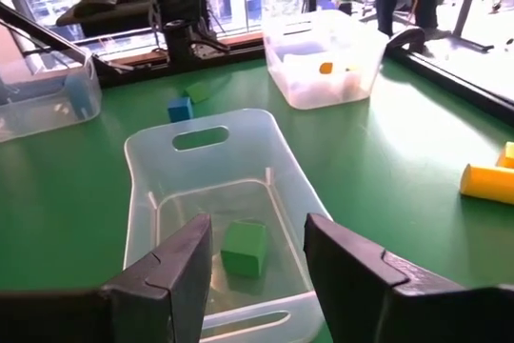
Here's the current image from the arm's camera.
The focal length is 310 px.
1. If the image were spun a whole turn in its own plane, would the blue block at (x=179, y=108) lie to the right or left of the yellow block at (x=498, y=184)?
Left.
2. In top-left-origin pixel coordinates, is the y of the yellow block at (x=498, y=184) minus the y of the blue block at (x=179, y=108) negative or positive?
Positive.
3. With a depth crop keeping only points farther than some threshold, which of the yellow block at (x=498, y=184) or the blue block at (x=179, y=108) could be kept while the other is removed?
The blue block.
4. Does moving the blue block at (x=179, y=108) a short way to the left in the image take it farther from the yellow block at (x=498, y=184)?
Yes.
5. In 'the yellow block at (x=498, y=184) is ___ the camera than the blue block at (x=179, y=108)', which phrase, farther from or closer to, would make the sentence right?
Closer to.
